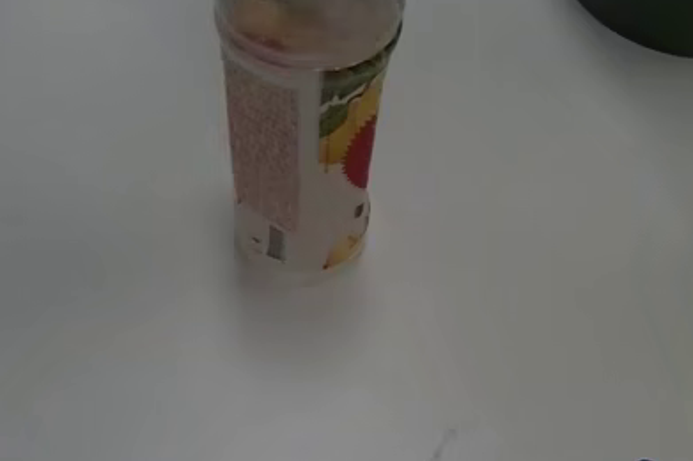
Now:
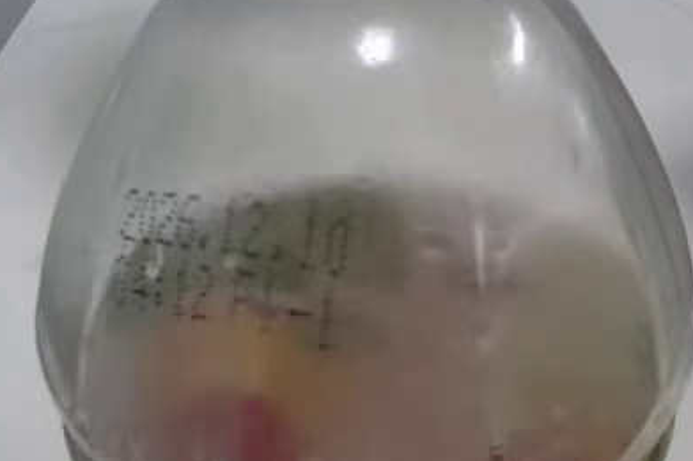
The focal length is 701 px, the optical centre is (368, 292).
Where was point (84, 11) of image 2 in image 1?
out of view
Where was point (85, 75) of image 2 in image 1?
out of view
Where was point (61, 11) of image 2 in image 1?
out of view
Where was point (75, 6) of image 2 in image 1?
out of view
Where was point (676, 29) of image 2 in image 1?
out of view
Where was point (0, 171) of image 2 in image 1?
out of view
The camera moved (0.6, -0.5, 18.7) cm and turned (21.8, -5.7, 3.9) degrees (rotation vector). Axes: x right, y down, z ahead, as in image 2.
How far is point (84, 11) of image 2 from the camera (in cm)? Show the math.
Match in image 1: out of view, so can't triangulate
Depth by eye ≈ 64.4 cm
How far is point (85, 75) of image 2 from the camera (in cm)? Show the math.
Match in image 1: out of view, so can't triangulate
Depth by eye ≈ 52.0 cm
